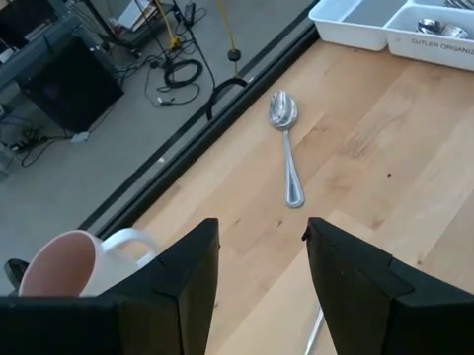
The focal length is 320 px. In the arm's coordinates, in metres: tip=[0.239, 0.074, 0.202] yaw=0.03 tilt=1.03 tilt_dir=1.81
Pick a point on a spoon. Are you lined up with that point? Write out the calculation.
Spoon: at (286, 148)
Where the gripper would land if it went straight down: (325, 346)
Gap right in the picture ≈ -0.009 m
Gap up in the picture ≈ 0.230 m
Picture right, in the arm's axes = (cos(yaw), sin(yaw)) = (cos(0.03), sin(0.03)) = (1.000, 0.030)
Picture up, in the arm's axes = (-sin(yaw), cos(yaw)) = (-0.030, 1.000)
Move = gap right · picture right + gap up · picture up = -0.009 · (1.000, 0.030) + 0.230 · (-0.030, 1.000) = (-0.016, 0.230) m
Target = tip + move = (0.239, 0.074) + (-0.016, 0.230) = (0.223, 0.304) m
Distance to move = √((-0.016)² + 0.230²) = 0.231 m
Lined up (within 0.02 m)? 0.231 ≥ 0.02, so no
